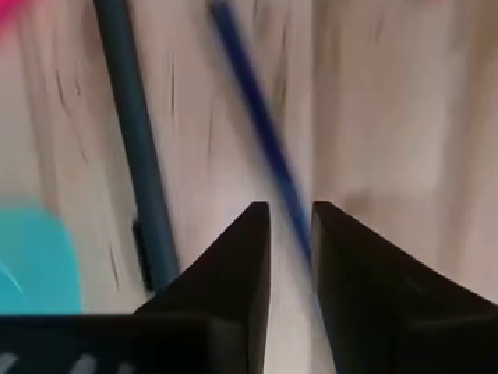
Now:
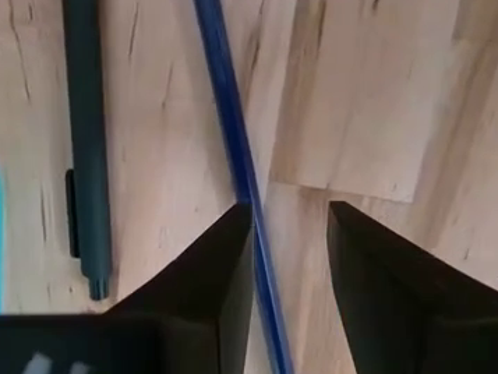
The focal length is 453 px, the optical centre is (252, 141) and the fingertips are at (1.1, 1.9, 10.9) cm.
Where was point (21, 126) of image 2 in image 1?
[82, 185]
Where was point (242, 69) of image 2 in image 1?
[273, 101]
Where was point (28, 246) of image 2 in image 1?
[104, 294]
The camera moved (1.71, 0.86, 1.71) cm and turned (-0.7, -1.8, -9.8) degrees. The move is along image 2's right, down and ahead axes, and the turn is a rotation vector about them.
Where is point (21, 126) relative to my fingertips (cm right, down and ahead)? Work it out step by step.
In image 1: (82, 185)
Lens distortion: small
Without the rotation = (82, 185) rotated by (0.7, 1.8, 9.8) degrees = (94, 151)
Disparity in x = 94 - 21 = 73 px
Pixels from centre = 94 - 252 = -158 px
Depth = (focal length * move right - pixels from centre * move ahead) / disparity = (453 * 1.71 - (-158) * 1.71) / 73 = (774.63 - (-270.18)) / 73 = 1044.81 / 73 = 14.3 cm
Right of the camera = (x - centre x) * depth / focal length = (21 - 252) * 14.3 / 453 = -7.3 cm
Down from the camera = (y - centre y) * depth / focal length = (126 - 141) * 14.3 / 453 = -0.5 cm
Offset = (right, down, depth) - fingertips = (-7.3, -0.5, 14.3) - (1.1, 1.9, 10.9) = (-8.4, -2.4, 3.4) cm
Between the fingers? no
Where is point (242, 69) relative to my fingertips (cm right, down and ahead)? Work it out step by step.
In image 1: (273, 101)
Lens distortion: small
Without the rotation = (273, 101) rotated by (0.7, 1.8, 9.8) degrees = (294, 101)
Disparity in x = 294 - 242 = 52 px
Pixels from centre = 294 - 252 = 42 px
Depth = (focal length * move right - pixels from centre * move ahead) / disparity = (453 * 1.71 - 42 * 1.71) / 52 = (774.63 - 71.82) / 52 = 702.81 / 52 = 13.5 cm
Right of the camera = (x - centre x) * depth / focal length = (242 - 252) * 13.5 / 453 = -0.3 cm
Down from the camera = (y - centre y) * depth / focal length = (69 - 141) * 13.5 / 453 = -2.1 cm
Offset = (right, down, depth) - fingertips = (-0.3, -2.1, 13.5) - (1.1, 1.9, 10.9) = (-1.4, -4.0, 2.6) cm
Between the fingers? no
